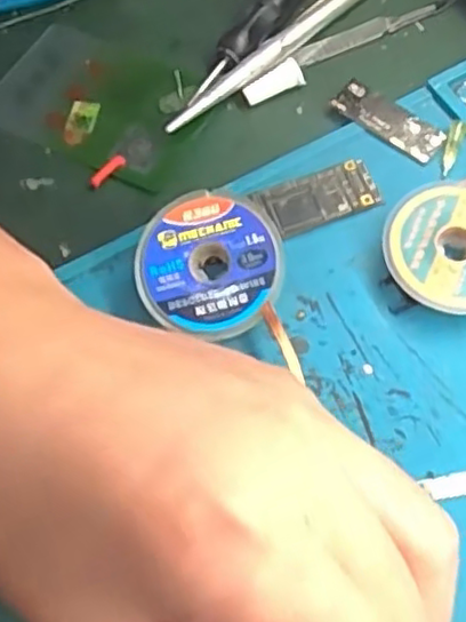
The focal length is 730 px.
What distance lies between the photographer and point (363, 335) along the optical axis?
233 mm

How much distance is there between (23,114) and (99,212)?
0.192ft

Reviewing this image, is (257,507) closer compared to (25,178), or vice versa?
(257,507)

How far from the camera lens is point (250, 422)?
158mm

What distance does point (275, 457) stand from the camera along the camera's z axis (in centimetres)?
15.4

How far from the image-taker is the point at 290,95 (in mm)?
272

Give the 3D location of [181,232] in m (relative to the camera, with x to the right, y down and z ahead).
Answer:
(-0.016, -0.025, 0.235)

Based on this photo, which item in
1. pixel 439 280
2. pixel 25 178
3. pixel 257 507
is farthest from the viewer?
pixel 25 178

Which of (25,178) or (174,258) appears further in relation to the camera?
(25,178)

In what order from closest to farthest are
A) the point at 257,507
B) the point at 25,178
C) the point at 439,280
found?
the point at 257,507
the point at 439,280
the point at 25,178

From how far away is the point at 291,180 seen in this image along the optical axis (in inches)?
9.94

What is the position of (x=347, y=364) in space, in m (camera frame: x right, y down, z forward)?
(0.036, 0.015, 0.229)

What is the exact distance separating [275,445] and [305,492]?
0.01 m

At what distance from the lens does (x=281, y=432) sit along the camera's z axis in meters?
0.16

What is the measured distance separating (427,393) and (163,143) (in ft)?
0.42

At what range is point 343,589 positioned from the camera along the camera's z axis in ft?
0.49

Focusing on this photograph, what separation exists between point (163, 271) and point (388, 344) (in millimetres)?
74

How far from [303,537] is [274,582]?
0.01 m

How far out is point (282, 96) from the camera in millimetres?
272

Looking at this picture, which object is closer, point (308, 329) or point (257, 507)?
point (257, 507)

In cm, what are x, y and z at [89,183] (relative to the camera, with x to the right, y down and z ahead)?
(-5.1, -4.6, 26.6)

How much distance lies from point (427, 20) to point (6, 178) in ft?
0.58

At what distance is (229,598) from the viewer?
14.2cm
